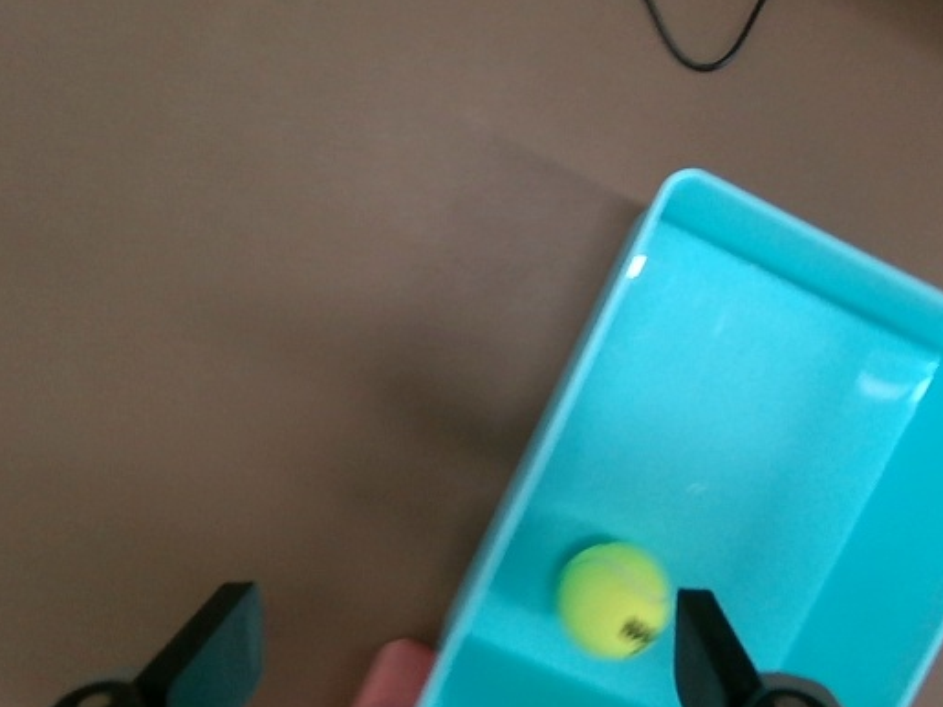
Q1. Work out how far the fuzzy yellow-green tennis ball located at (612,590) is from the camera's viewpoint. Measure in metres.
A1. 0.41

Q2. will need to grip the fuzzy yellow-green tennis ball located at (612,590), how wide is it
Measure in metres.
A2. 0.07

